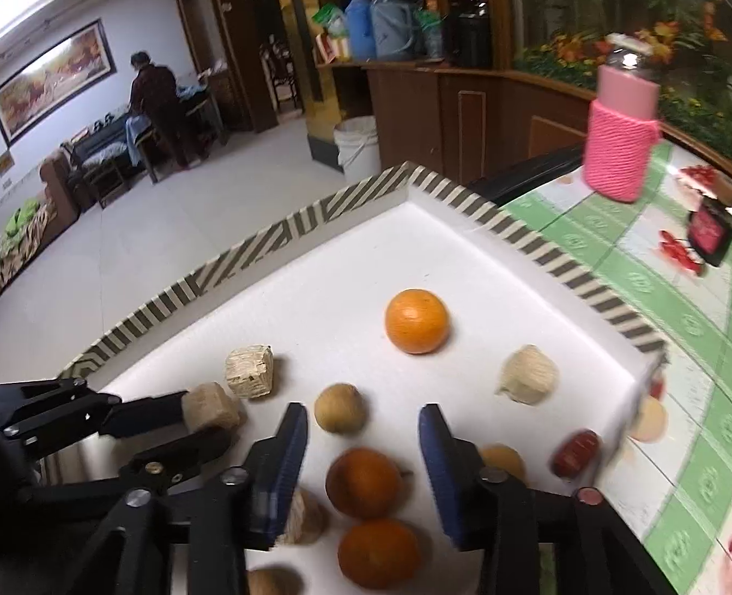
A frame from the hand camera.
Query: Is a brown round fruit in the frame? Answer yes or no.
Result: Yes.
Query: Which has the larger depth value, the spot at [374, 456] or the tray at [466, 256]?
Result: The tray at [466, 256].
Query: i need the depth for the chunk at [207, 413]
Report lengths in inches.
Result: 5.6 in.
